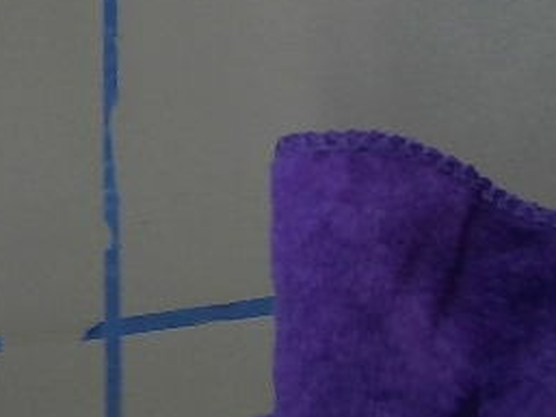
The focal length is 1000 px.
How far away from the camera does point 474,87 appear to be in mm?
524

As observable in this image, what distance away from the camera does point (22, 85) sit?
0.62 m

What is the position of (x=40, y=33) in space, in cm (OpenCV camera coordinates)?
(-14.8, -11.0, 62.6)

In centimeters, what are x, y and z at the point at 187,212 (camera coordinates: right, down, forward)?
(-5.1, 0.2, 56.6)

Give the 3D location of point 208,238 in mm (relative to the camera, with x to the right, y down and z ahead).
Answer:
(-38, 17, 558)

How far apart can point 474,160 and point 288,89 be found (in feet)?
0.38

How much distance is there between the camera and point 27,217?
60.1 centimetres

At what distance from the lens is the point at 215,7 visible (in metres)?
0.59

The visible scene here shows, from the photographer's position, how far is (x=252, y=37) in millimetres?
576

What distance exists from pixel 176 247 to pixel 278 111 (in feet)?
0.31

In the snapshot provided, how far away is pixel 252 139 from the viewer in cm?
56.2

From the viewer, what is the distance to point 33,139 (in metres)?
0.61

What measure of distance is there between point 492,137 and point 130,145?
21.0 cm

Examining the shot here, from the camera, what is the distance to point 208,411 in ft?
1.76

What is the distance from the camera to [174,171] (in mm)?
575

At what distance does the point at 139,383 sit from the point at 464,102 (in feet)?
0.76
